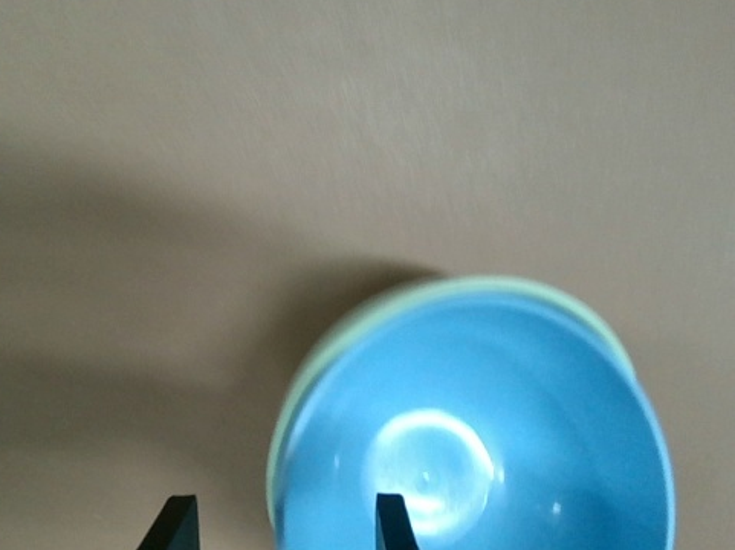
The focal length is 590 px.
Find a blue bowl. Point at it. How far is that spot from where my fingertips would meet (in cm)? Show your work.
Where the fingertips would meet: at (286, 525), depth ≈ 16.4 cm
Blue bowl: at (483, 401), depth ≈ 22.8 cm
Forward = object depth − fingertip depth = 22.8 − 16.4 = 6.4 cm
Right of the fingertips ≈ 7.2 cm
Down from the fingertips ≈ -2.4 cm
Total distance = √(forward² + right² + down²) = √(6.4² + 7.2² + (-2.4)²) = 9.9 cm
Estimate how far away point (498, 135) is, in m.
0.225
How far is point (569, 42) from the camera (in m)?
0.220
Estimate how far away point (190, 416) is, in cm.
23.3
